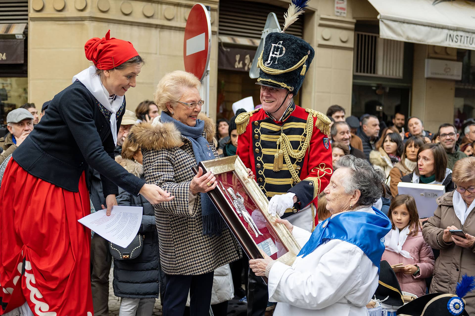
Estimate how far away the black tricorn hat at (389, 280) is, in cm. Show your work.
Edges: (383, 260), (390, 305)
Physical span ≈ 33.7 cm
Apparent span = √((390 − 383)² + (305 − 260)²) = 46 px
Focal length ≈ 500 px
Depth = focal length × physical span ÷ apparent span = 500 × 33.7 ÷ 46 = 366.3 cm
